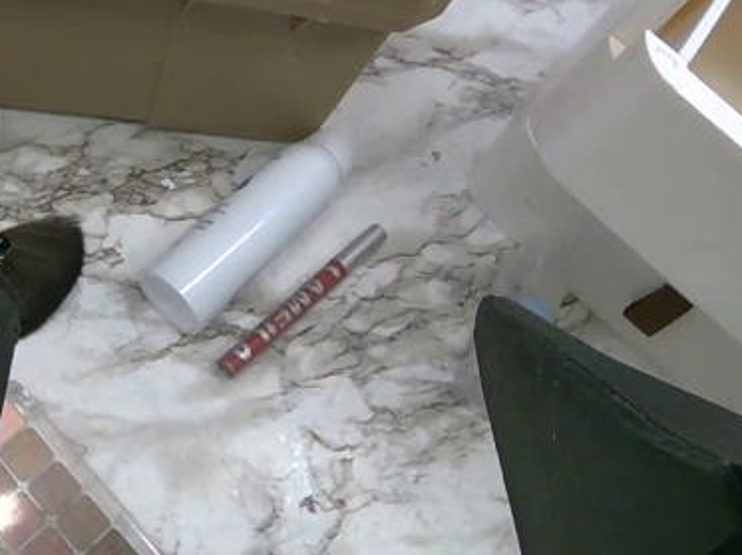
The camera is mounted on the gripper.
Poking the white drawer box located at (711, 205) so it moves away from the image's vertical centre line: left or right side?
(A) left
(B) right

(A)

I want a half-size crop that excludes the pale tube. Which half do I discard, left or right?
(A) left
(B) right

(A)

